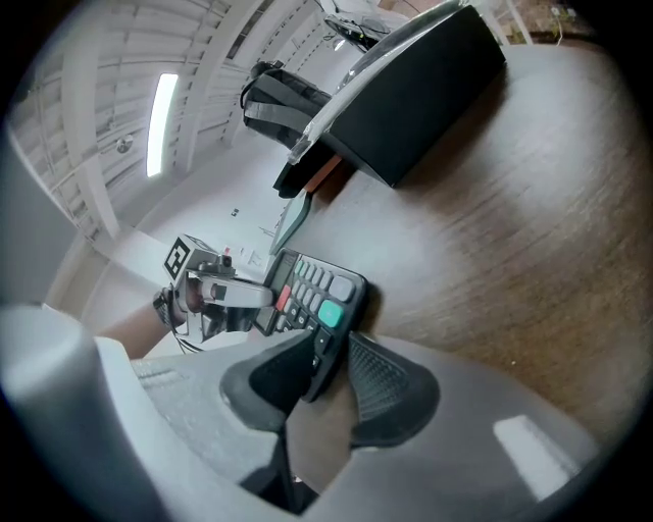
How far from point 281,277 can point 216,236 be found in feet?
9.10

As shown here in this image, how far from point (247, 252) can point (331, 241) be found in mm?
2324

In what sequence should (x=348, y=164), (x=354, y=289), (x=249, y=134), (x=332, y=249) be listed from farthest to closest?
(x=249, y=134) > (x=348, y=164) > (x=332, y=249) > (x=354, y=289)

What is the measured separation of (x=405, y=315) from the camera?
3.51 inches

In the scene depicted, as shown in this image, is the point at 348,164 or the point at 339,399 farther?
the point at 348,164

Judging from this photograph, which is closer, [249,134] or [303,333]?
[303,333]

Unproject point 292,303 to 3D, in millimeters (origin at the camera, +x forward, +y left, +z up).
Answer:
(159, 41, -51)

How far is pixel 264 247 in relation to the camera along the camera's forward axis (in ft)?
9.05

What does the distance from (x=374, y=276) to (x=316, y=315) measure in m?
0.06

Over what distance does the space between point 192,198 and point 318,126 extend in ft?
10.80

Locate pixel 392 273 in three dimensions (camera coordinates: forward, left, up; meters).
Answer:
(0.111, -0.046, -0.013)

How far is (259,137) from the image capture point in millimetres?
4112

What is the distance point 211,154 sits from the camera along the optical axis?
2.68 m

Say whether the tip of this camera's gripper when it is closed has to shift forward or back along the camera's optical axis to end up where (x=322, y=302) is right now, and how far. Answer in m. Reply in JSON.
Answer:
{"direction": "forward", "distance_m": 0.025}

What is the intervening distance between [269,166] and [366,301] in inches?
189.16

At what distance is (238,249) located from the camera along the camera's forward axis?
209.8 cm

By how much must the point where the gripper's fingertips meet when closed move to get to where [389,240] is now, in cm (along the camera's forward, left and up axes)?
(2.0, -5.7, 6.7)

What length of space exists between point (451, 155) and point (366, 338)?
0.526 feet

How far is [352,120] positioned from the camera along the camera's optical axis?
101 millimetres

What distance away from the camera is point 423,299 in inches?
3.29

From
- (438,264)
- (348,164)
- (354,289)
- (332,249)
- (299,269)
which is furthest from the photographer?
(348,164)

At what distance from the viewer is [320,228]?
0.26 metres

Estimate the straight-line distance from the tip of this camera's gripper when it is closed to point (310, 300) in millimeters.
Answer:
40

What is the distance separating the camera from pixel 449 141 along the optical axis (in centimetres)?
10.2

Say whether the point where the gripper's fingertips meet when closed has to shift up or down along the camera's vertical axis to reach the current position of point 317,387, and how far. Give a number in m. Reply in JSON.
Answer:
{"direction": "down", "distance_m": 0.053}

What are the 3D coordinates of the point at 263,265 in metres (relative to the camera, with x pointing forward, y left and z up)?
(2.279, 1.038, -0.149)

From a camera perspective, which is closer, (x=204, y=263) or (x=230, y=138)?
(x=204, y=263)
